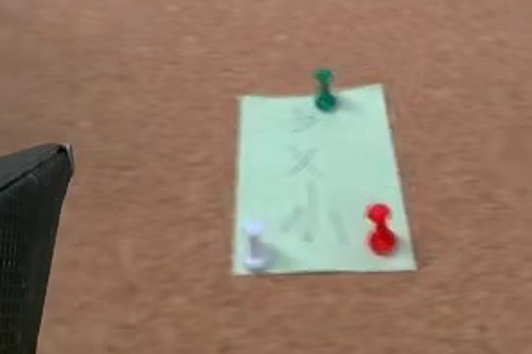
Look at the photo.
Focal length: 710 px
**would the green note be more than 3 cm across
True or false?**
True.

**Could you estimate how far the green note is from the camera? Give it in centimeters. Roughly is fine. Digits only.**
22

